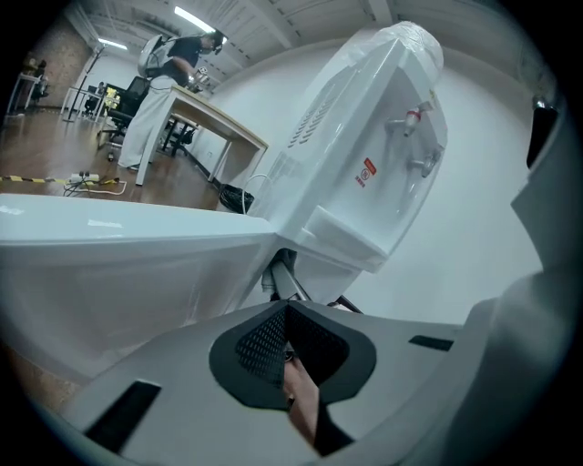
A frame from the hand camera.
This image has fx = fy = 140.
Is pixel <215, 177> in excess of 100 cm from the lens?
yes
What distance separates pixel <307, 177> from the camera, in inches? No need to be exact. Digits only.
6
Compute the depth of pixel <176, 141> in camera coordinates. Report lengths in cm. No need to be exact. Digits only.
201
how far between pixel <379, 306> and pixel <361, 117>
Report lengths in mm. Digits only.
884
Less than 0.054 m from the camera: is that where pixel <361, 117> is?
no
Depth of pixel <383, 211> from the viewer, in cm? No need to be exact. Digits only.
24
